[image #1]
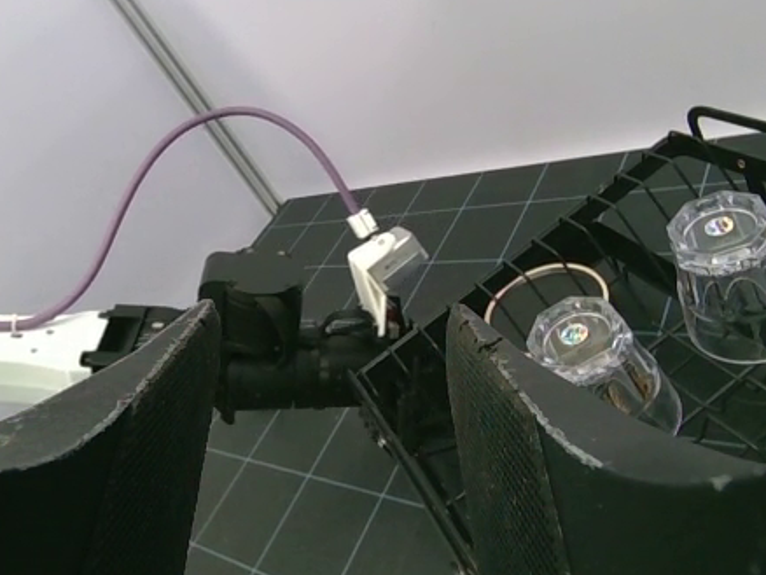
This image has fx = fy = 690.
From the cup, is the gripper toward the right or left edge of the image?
left
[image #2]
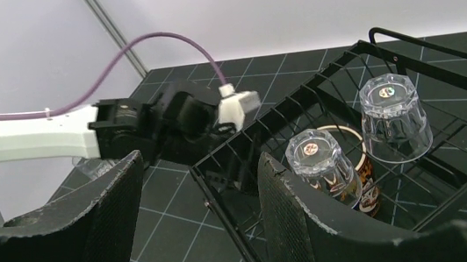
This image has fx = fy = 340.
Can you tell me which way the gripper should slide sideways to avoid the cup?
left
